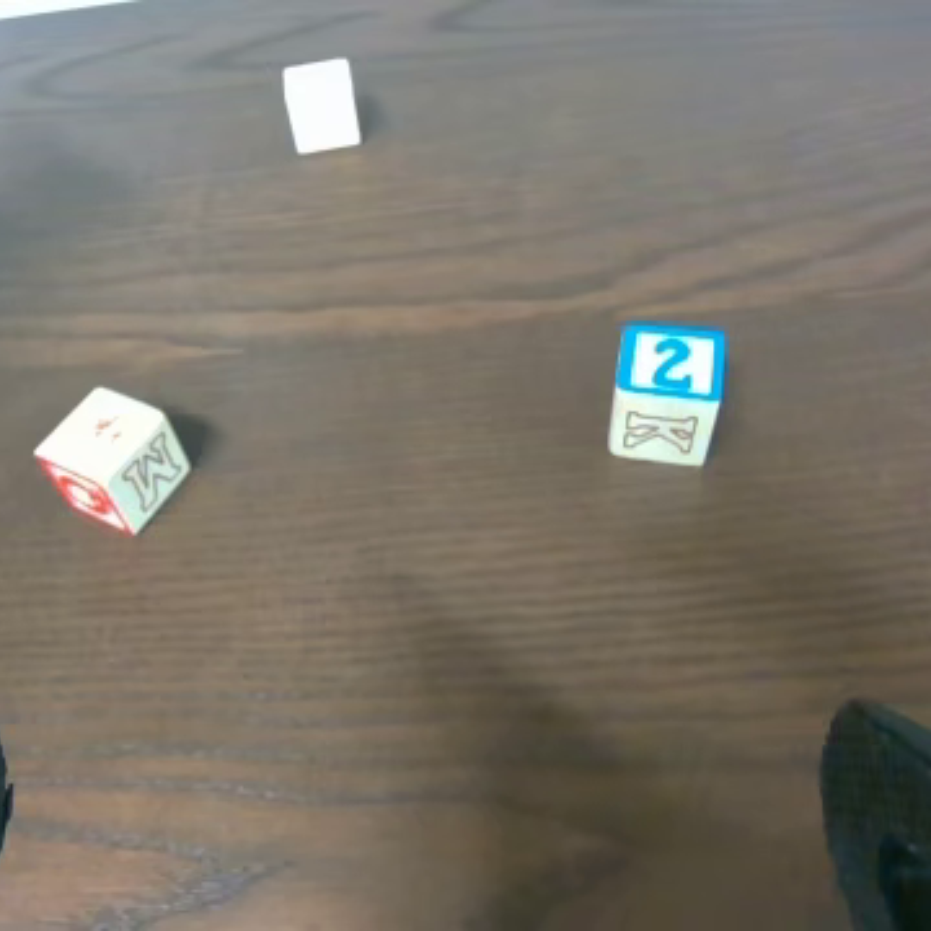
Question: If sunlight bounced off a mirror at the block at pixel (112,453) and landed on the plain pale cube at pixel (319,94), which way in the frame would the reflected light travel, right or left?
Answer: Right.

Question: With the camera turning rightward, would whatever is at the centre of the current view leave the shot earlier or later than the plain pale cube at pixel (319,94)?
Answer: Later.

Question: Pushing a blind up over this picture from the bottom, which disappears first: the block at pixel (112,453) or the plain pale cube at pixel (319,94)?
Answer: The block.

